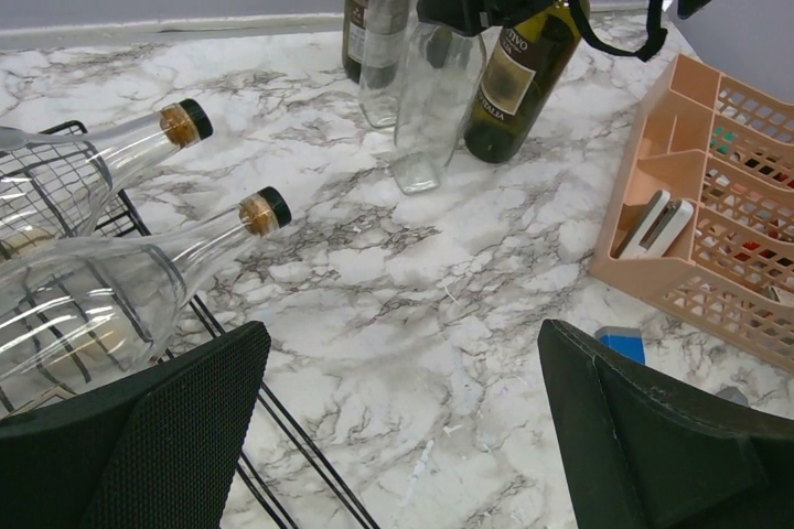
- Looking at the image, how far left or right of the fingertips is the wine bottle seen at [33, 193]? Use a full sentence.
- Measured left/right from the fingertips, the wine bottle seen at [33, 193] sits 25.8 cm left.
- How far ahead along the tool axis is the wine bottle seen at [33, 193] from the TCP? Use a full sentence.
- The approach-axis offset between the TCP and the wine bottle seen at [33, 193] is 16.7 cm.
